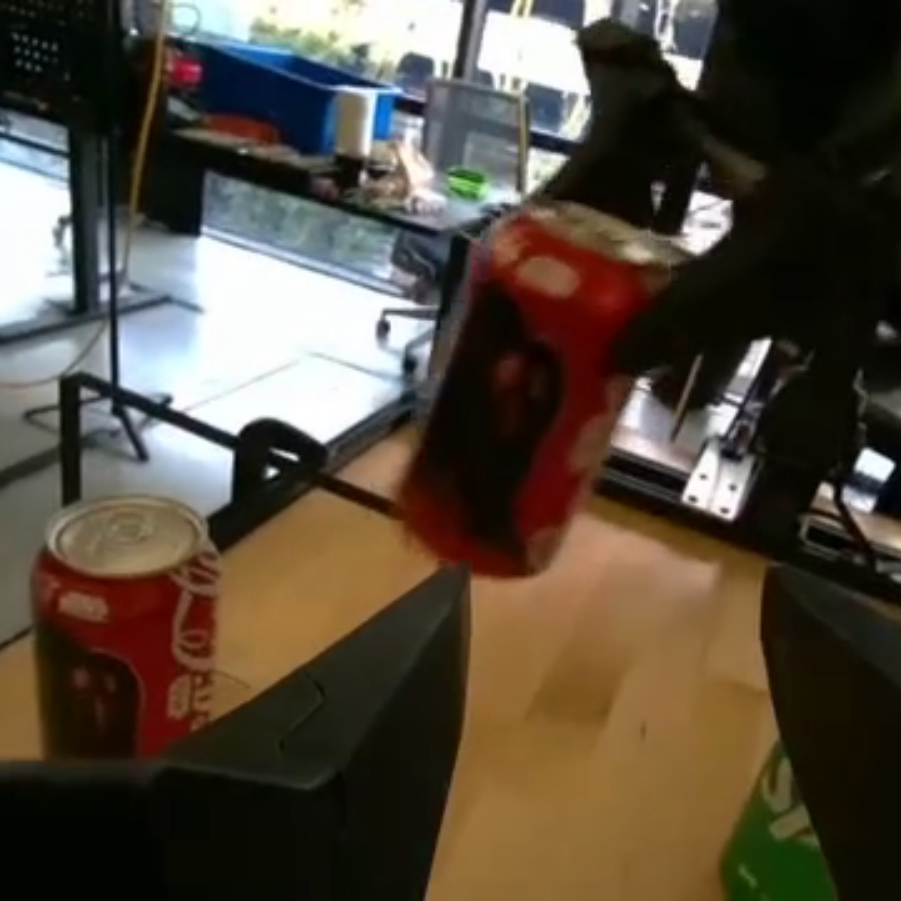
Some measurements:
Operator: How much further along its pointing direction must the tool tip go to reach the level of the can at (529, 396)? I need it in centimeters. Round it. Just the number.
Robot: 15
